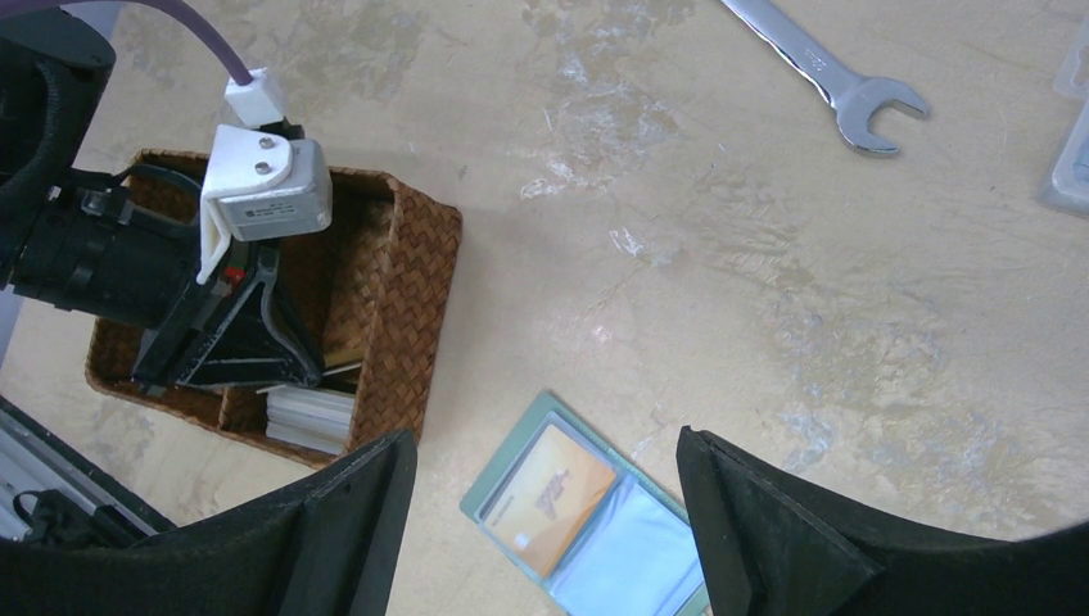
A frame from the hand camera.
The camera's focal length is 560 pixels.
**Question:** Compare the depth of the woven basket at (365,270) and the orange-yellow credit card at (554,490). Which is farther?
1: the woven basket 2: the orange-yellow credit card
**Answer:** 1: the woven basket

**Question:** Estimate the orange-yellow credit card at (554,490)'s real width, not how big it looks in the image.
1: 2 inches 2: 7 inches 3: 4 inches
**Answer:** 1: 2 inches

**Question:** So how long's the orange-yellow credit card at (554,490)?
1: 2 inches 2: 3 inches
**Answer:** 2: 3 inches

